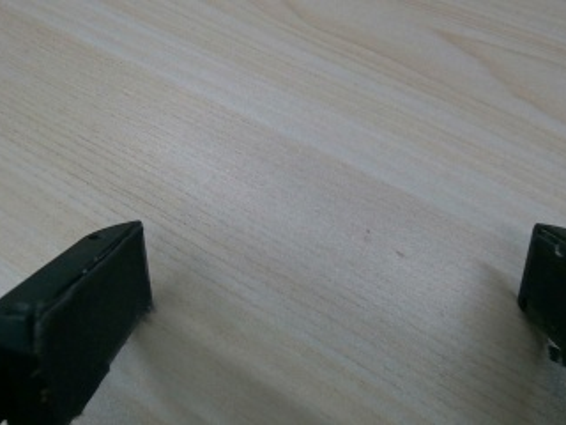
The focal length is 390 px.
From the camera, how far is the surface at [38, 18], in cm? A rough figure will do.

15 cm

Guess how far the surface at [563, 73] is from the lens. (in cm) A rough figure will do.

13 cm

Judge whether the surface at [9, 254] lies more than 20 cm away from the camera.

Nope

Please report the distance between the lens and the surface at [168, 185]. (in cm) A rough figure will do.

11 cm

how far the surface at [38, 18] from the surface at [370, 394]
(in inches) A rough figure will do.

7 in

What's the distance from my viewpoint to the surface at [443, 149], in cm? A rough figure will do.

12 cm

